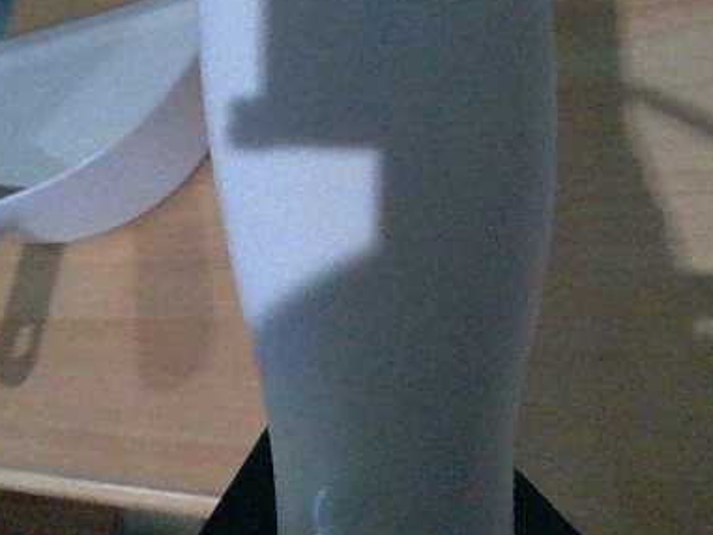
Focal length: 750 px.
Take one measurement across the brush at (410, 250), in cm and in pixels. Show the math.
Actual size ≈ 3.2 cm
Edge pixels: (232, 265), (547, 240)
Apparent size = √((547 - 232)² + (265 - 240)²) = 316 px
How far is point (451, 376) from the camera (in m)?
0.07
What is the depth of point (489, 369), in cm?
6.9
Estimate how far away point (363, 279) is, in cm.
6.8
